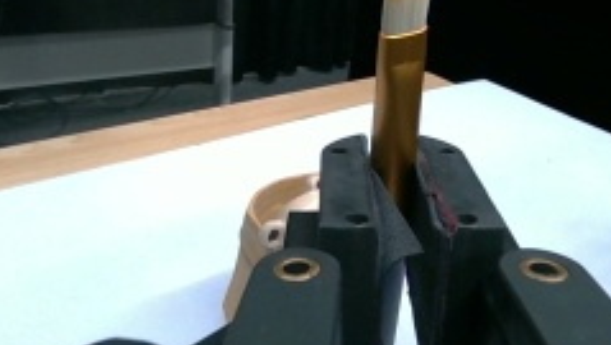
The distance from the camera to point column 285, row 297 is 2.6 in.
From where the picture was taken, point column 200, row 213 is about 14.9 in away.
A straight line from point column 277, row 126 to point column 305, row 39 would be 82.5 in long.
Point column 507, row 192 is at a depth of 17.3 in.
In terms of distance to the camera, between point column 305, row 39 and point column 277, row 126 the larger belongs to point column 305, row 39.
In this image, point column 584, row 233 is behind point column 407, row 75 by roughly 12.0 in.
Going straight from point column 507, row 192 to point column 407, row 75 covers 14.8 in.
